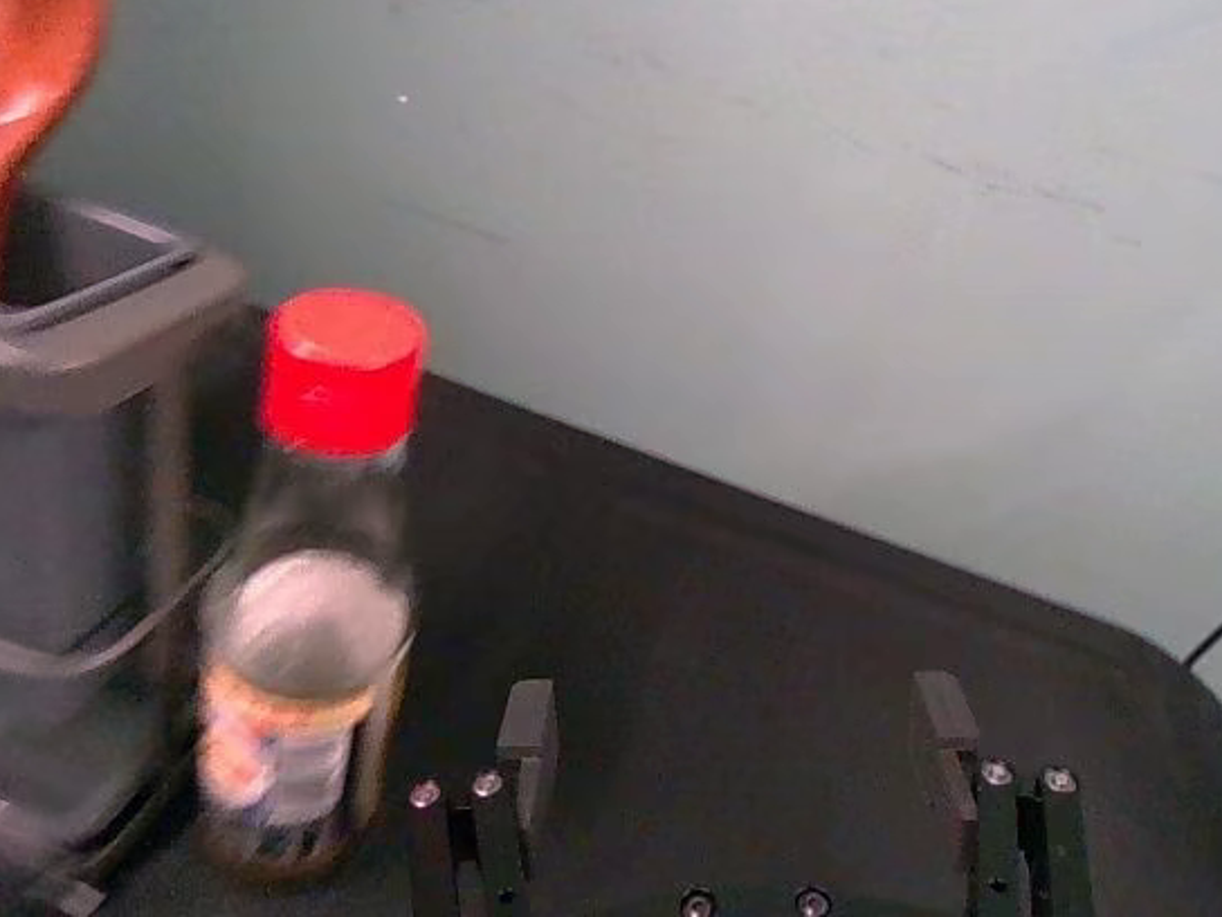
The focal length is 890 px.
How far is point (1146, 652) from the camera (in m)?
0.457
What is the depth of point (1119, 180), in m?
0.644
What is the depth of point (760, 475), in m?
0.821
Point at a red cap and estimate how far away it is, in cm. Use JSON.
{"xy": [342, 344], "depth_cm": 16.6}
